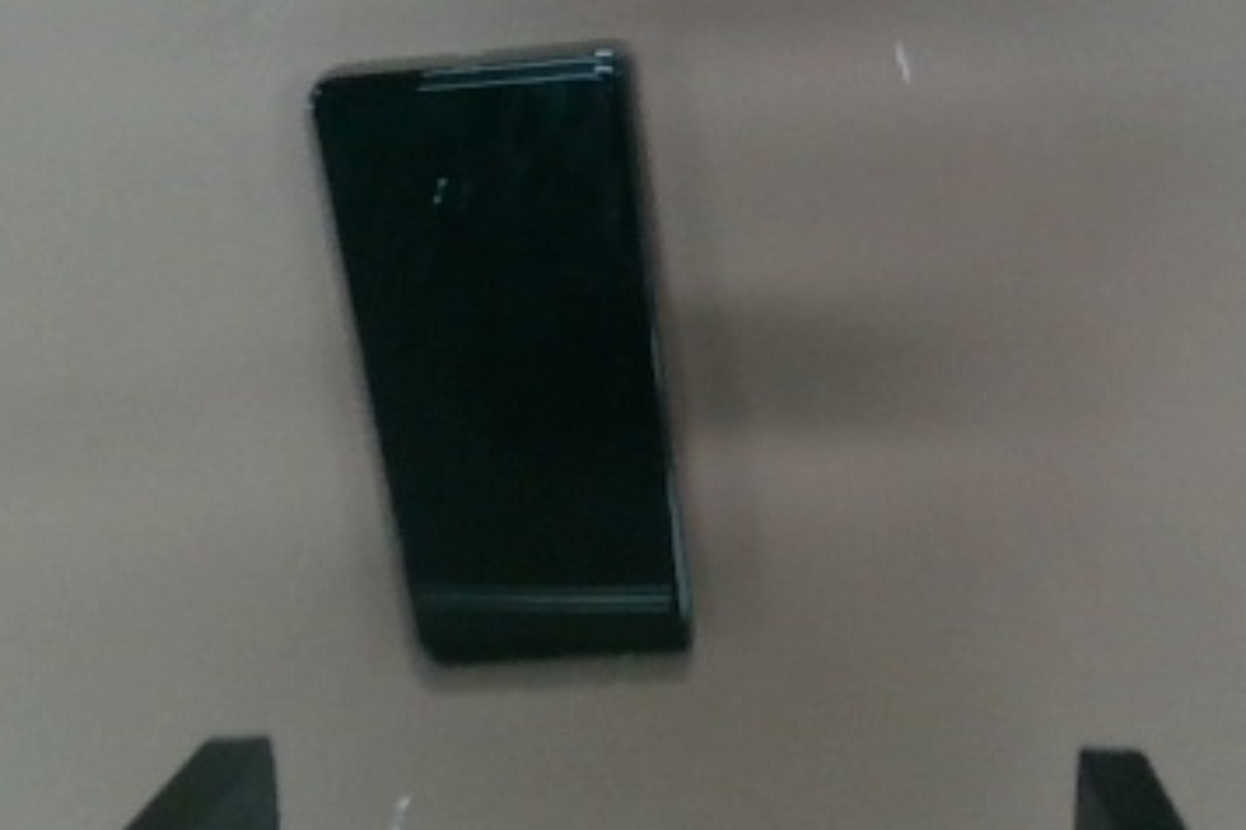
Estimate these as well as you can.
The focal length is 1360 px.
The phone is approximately 7.0 cm in width.
